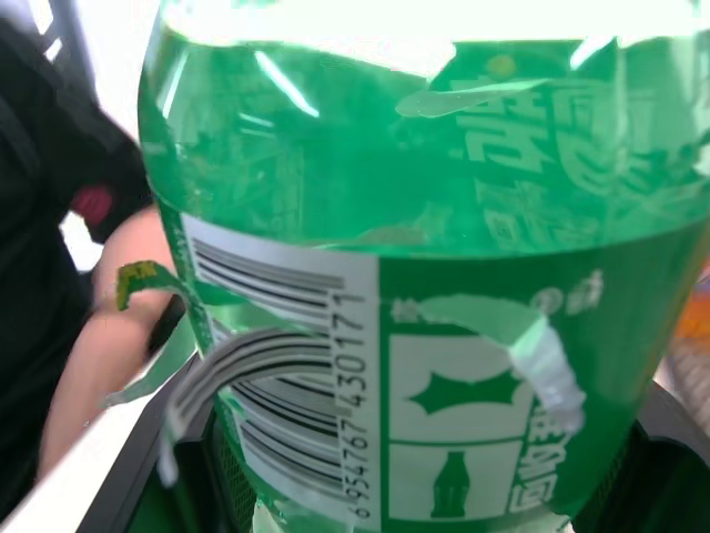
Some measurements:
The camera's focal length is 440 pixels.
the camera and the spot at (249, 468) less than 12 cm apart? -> yes
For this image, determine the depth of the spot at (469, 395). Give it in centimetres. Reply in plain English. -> The z-distance from the camera to the spot at (469, 395) is 5.2 cm.
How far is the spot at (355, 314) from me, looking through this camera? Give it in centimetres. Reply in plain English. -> The spot at (355, 314) is at a depth of 4.9 cm.
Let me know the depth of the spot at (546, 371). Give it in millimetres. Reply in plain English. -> From the viewpoint of this photo, the spot at (546, 371) is 51 mm away.
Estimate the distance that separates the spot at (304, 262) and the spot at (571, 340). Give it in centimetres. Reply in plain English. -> The distance from the spot at (304, 262) to the spot at (571, 340) is 3.2 cm.
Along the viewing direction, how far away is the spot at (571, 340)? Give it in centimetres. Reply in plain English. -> The spot at (571, 340) has a depth from the camera of 5.0 cm.
